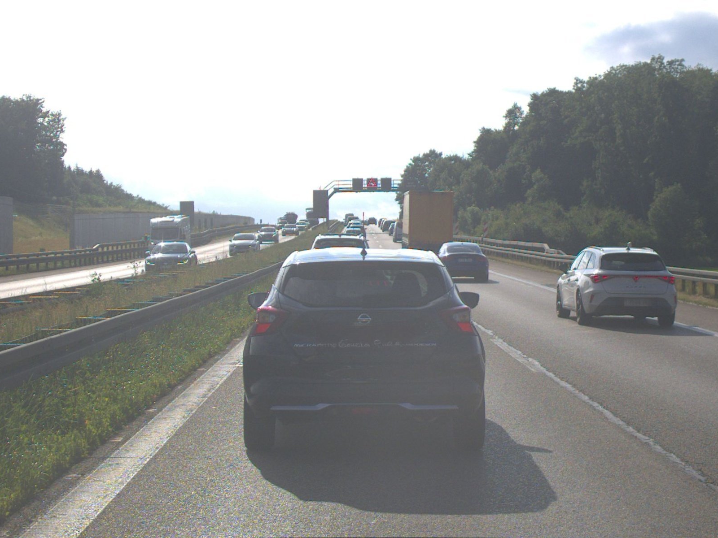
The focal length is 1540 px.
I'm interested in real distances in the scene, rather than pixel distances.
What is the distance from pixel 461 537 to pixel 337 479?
1.93 meters

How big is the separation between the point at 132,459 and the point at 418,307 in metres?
2.28

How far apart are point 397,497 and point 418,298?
1808 millimetres

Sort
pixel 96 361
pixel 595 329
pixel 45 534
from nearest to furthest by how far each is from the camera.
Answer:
pixel 45 534
pixel 96 361
pixel 595 329

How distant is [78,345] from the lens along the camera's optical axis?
42.9 ft

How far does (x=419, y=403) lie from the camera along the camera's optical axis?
10423mm

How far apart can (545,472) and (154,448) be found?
9.68 ft

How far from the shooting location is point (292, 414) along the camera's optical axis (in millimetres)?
10482

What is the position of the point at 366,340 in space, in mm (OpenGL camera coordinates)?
(51, -486, -10477)

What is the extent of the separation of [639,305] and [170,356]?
39.9 feet

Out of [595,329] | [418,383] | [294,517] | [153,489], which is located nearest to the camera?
[294,517]

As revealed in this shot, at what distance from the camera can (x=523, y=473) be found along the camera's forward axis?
10323mm

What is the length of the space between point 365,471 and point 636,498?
1991 mm

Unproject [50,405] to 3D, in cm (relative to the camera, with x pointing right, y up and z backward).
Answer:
(-196, -86, -980)

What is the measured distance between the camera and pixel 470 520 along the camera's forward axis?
27.6ft

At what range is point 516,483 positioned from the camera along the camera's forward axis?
979 cm

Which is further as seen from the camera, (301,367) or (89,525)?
(301,367)

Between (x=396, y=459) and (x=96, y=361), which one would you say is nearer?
(x=396, y=459)

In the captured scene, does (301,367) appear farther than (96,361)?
No

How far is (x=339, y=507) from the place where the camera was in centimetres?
890

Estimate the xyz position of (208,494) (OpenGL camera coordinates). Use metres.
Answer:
(-0.90, -1.35, -9.28)

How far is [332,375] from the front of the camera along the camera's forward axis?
34.5 ft

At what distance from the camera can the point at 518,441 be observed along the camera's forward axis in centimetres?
1176
